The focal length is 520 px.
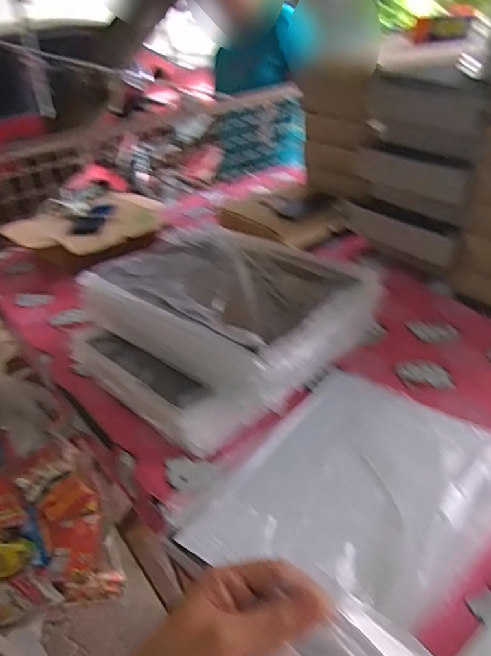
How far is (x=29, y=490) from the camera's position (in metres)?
1.039

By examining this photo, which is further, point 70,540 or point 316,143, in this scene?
point 316,143

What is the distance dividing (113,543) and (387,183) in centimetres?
102.3

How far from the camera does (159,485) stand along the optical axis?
677 millimetres

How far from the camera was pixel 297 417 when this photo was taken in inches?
29.49

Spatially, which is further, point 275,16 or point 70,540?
point 275,16

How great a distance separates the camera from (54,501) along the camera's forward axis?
1.065 metres

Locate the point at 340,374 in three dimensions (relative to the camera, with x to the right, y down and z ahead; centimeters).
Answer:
(15.1, 7.5, 82.3)

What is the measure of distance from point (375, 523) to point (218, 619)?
0.380 metres

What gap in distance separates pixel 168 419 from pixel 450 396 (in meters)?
0.436

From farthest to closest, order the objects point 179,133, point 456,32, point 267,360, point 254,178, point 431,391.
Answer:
point 179,133 → point 254,178 → point 456,32 → point 431,391 → point 267,360

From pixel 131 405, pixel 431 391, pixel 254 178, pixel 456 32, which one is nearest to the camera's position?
pixel 131 405

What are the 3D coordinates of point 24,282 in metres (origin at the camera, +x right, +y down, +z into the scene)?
(-0.542, -0.110, 1.272)

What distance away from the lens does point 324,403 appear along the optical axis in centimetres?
76.7

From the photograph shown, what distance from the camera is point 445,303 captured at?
1.020 metres

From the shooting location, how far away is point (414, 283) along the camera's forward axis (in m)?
1.078

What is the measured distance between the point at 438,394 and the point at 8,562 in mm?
885

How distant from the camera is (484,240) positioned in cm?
96.6

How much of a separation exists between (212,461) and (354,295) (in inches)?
12.68

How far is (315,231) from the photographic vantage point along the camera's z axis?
1273mm

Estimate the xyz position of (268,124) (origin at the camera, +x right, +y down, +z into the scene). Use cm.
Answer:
(7.5, -65.8, 172.8)

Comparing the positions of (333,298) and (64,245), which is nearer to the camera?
(333,298)

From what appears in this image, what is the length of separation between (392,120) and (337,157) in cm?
15.4
